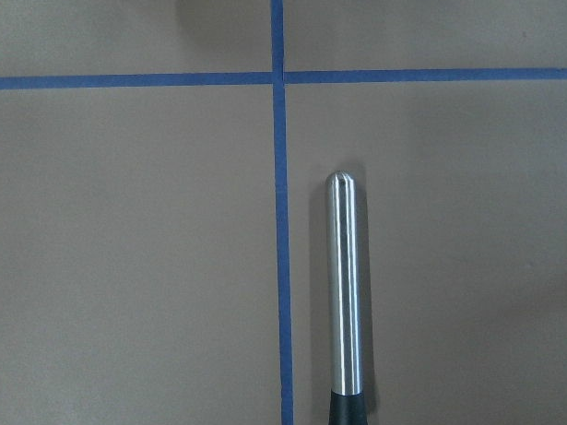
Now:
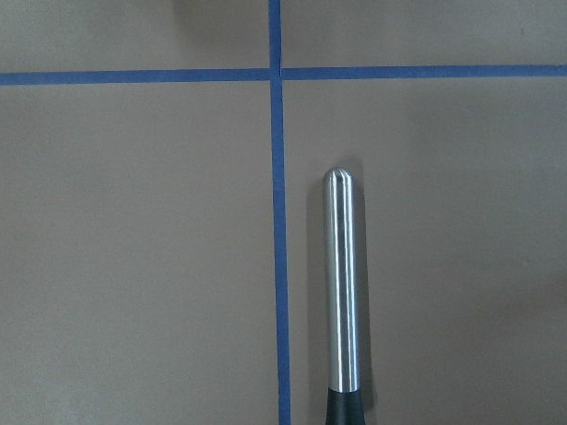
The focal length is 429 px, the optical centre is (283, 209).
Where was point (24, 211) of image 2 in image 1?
[27, 214]
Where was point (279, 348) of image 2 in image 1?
[282, 352]
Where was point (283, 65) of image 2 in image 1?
[286, 69]
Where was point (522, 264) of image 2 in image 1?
[525, 267]
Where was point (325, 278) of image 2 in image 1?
[328, 281]
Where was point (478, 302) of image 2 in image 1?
[480, 305]
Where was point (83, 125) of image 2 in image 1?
[86, 129]
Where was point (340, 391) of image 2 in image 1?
[343, 394]
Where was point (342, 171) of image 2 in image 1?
[345, 175]
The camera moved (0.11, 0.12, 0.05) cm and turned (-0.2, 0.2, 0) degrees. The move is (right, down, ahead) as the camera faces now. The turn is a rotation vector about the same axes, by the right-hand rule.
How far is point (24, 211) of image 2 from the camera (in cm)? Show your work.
In image 1: (27, 214)
Lens distortion: small
Corrected for the turn = (27, 214) rotated by (0.2, -0.2, 0) degrees = (25, 213)
Shift in y = 213 - 211 = 2 px, too small to triangulate
Estimated depth ≈ 34.1 cm
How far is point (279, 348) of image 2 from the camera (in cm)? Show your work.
In image 1: (282, 352)
Lens distortion: small
Corrected for the turn = (282, 352) rotated by (0.2, -0.2, 0) degrees = (281, 350)
Shift in x = 281 - 279 = 2 px, too small to triangulate
Estimated depth ≈ 35.0 cm
